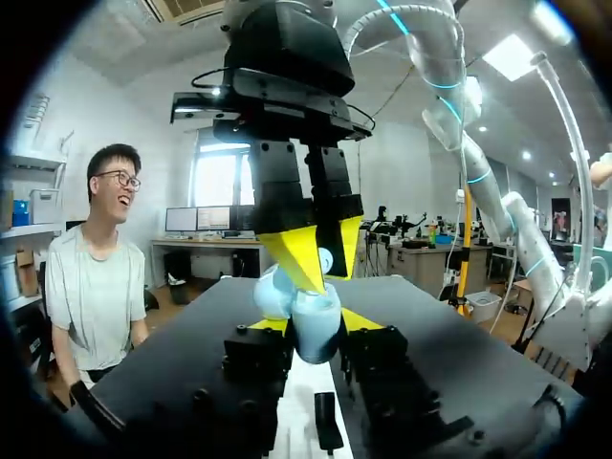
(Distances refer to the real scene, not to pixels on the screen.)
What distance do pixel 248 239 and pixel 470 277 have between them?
2472 mm

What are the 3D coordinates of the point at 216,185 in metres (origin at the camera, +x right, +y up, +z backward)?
(-1.537, 0.765, -2.817)

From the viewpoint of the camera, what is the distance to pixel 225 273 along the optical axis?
8.882 feet

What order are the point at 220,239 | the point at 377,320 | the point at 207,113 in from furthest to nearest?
the point at 220,239 > the point at 377,320 > the point at 207,113

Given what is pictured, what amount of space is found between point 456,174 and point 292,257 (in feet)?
12.340

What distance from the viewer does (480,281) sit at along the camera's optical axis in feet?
5.039

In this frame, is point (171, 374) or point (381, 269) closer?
point (171, 374)

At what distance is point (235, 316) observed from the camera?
0.405m

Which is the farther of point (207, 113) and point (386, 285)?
point (386, 285)

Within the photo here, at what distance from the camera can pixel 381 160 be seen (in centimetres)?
277.1

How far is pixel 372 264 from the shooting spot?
2.406 m

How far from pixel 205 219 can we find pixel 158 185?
93.9 centimetres

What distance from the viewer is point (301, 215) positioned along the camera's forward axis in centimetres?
9.0

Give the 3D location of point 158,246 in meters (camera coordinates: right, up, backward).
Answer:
(-2.194, -0.172, -2.189)

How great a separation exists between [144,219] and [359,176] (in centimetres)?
304.9

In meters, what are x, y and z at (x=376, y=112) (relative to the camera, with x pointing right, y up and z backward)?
(0.899, 1.785, -2.470)

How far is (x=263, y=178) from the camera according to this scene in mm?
85

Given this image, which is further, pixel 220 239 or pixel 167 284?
pixel 167 284

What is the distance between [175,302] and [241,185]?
191.5 cm

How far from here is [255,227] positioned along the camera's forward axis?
9.2 centimetres

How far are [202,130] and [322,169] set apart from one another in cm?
355.2

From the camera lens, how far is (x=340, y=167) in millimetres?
120

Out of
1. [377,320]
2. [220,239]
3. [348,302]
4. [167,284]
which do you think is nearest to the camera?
[377,320]
